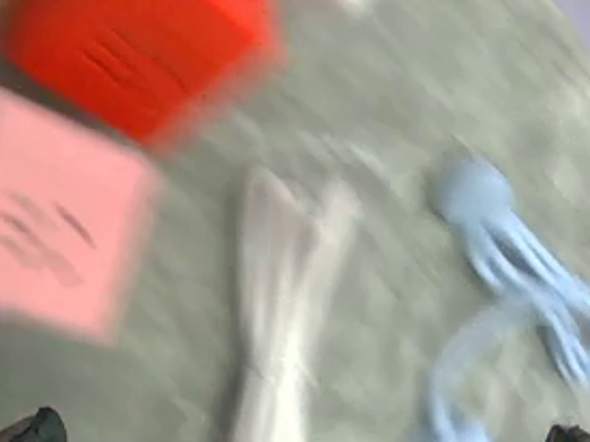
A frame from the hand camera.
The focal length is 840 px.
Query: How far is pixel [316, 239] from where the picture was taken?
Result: ~0.391m
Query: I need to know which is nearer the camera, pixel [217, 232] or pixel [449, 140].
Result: Pixel [217, 232]
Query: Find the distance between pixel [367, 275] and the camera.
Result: ~0.421m
